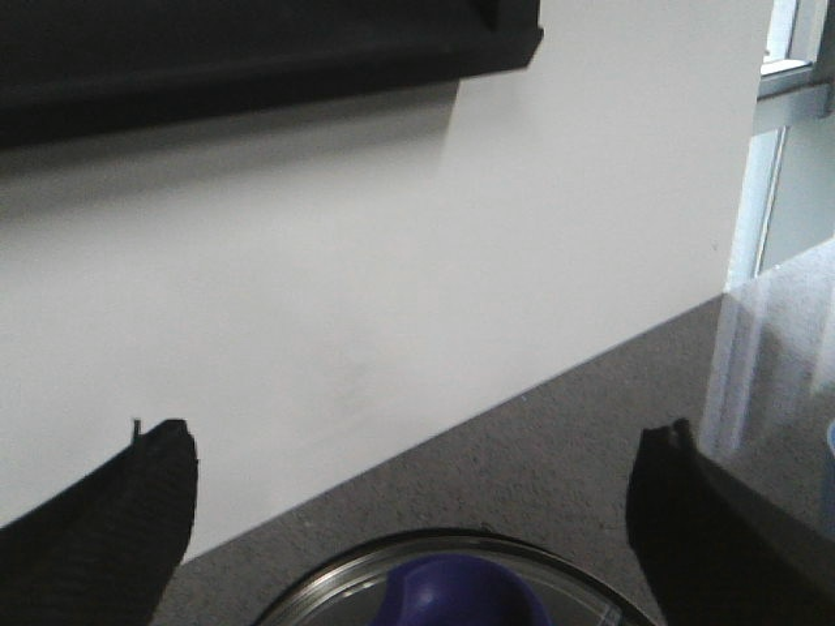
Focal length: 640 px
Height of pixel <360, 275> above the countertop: 0.165 meters
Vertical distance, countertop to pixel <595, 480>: 0.000 meters
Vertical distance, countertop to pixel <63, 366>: 0.170 meters
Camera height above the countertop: 0.382 meters
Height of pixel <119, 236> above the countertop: 0.235 meters
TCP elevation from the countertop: 0.296 meters
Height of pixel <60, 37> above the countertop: 0.344 meters
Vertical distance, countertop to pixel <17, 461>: 0.122 meters
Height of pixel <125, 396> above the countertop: 0.138 meters
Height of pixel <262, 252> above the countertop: 0.202 meters
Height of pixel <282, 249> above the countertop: 0.201 meters
